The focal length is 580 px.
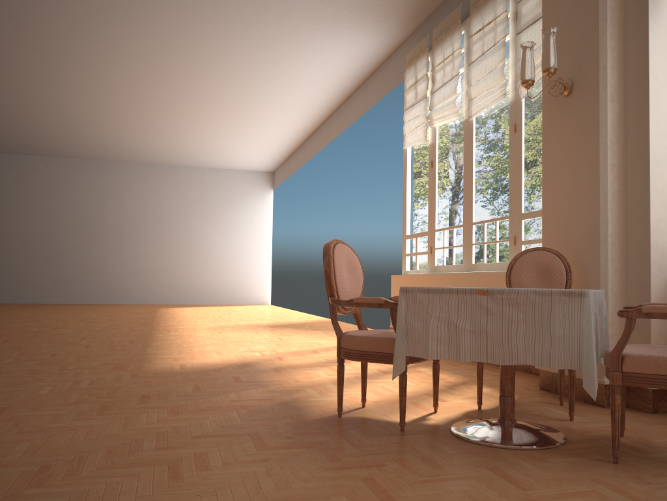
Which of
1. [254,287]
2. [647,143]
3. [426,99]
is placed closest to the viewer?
[647,143]

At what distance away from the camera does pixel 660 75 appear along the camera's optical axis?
327 cm

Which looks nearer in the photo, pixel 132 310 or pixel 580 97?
pixel 580 97

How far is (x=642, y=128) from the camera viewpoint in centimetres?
328

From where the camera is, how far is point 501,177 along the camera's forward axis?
531 centimetres

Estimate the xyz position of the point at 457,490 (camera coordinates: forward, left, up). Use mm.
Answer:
(1944, -418, -782)

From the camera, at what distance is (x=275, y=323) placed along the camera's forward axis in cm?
968

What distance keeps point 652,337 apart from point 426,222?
3.81 meters

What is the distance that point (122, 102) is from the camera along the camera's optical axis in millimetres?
10809

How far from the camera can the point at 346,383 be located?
3.99m

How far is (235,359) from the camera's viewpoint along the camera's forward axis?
509cm

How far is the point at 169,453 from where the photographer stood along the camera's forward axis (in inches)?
90.9

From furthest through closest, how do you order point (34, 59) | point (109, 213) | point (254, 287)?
1. point (254, 287)
2. point (109, 213)
3. point (34, 59)

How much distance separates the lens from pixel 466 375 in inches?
174

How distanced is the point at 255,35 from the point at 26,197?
422 inches

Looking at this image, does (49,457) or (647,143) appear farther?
(647,143)

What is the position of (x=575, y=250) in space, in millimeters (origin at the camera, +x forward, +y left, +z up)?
(3572, -1496, 45)

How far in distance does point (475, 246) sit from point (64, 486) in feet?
14.9

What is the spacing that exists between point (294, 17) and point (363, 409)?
18.5 ft

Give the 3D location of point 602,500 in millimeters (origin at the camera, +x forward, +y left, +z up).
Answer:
(1877, -875, -787)

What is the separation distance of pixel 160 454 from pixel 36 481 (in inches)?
18.2

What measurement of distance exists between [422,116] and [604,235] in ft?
12.7

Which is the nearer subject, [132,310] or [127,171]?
[132,310]
